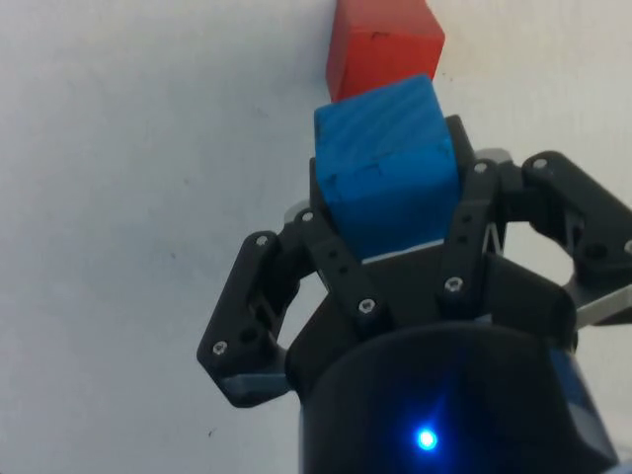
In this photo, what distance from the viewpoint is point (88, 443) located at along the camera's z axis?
0.611 m

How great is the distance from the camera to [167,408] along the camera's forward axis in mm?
582

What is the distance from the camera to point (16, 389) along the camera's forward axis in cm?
54.1

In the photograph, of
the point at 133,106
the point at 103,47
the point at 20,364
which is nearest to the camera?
the point at 103,47

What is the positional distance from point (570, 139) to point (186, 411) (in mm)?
420

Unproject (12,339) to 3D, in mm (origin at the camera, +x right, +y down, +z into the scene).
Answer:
(-250, 75, 495)

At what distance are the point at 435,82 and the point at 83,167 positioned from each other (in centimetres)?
23.2

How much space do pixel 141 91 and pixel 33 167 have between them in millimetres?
93

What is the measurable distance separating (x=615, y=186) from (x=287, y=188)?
241 millimetres

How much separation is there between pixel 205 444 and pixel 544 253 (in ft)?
1.281

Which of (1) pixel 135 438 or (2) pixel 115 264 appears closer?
(2) pixel 115 264

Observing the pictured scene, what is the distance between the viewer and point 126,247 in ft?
1.445

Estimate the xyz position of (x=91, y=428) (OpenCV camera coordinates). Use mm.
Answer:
(-222, 177, 592)

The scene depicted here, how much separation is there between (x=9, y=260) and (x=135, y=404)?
0.200m

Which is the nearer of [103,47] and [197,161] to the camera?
[103,47]

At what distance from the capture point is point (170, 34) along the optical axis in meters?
0.339

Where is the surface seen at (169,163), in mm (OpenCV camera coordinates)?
(-98, -55, 396)

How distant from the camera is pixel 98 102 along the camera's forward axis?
36.2 cm

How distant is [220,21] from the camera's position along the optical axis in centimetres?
33.7

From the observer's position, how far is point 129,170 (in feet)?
1.301

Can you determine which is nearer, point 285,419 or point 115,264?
point 115,264

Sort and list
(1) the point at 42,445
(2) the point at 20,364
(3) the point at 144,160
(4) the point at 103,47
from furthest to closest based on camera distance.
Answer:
(1) the point at 42,445
(2) the point at 20,364
(3) the point at 144,160
(4) the point at 103,47

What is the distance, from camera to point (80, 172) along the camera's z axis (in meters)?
0.394
